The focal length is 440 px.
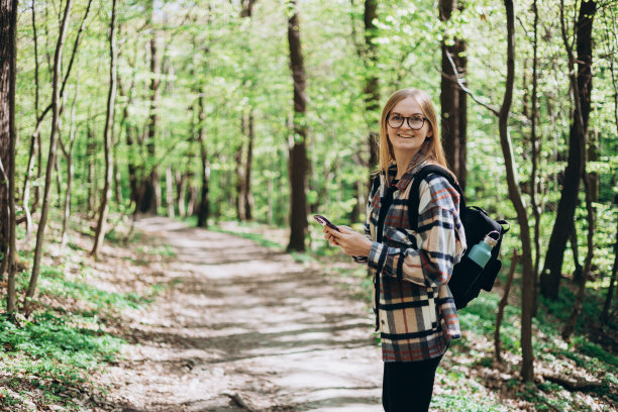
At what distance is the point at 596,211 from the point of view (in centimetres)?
1084

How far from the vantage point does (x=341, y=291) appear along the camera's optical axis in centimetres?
965

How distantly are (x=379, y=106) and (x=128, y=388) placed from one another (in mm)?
8341

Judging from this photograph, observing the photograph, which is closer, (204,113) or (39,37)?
(39,37)

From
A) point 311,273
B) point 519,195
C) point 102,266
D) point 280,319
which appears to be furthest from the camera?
point 311,273

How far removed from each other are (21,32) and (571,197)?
11.1 metres

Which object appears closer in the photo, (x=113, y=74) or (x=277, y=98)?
(x=113, y=74)

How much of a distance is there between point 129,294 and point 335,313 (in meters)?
3.70

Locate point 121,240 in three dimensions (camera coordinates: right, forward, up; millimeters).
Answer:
(-5497, 12781, -1022)

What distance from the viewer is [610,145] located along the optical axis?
36.3ft

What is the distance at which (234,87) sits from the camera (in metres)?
12.9

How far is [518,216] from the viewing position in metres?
5.46

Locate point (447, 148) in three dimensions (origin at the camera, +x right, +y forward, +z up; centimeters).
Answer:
(231, 725, 95)

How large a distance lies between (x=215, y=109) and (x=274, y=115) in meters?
2.16

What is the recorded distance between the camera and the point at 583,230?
34.5 feet

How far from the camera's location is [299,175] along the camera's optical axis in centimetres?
1407

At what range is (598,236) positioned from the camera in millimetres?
9758

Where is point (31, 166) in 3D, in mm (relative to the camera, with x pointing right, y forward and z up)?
(-3687, 5793, 530)

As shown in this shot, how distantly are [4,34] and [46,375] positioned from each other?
4.07 m

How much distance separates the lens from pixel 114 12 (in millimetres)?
7699

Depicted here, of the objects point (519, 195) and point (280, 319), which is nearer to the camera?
point (519, 195)

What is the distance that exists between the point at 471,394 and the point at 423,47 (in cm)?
731

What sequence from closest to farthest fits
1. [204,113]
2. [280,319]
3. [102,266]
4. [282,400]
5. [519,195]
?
[282,400]
[519,195]
[280,319]
[102,266]
[204,113]
